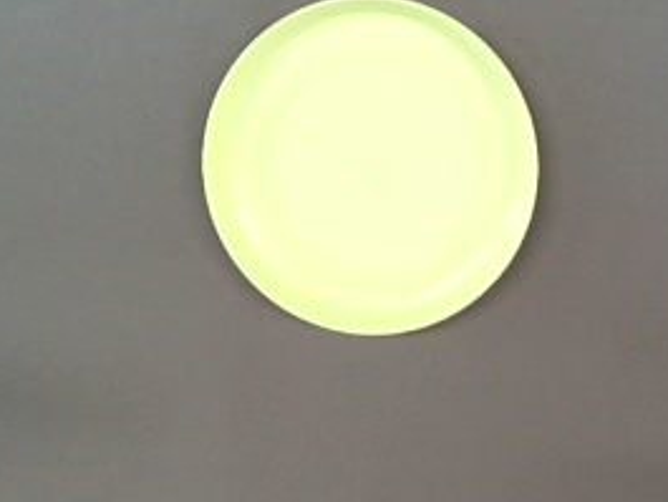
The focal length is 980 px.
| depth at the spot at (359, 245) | 22.4 inches |
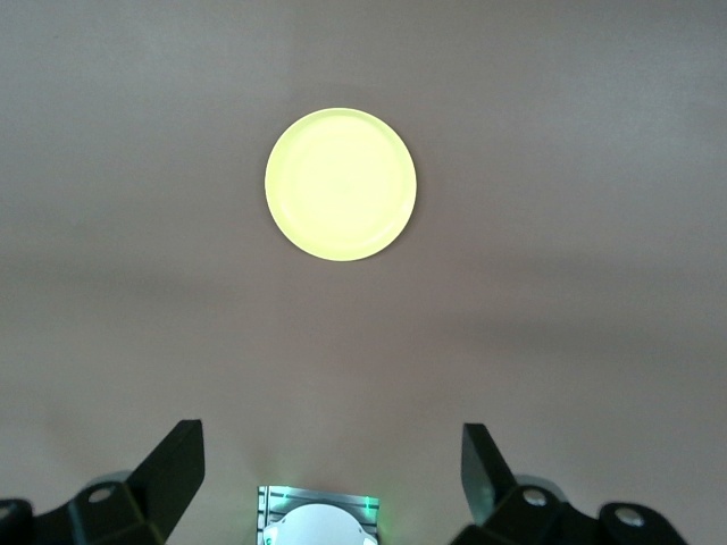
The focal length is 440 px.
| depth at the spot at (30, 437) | 27.0 inches |
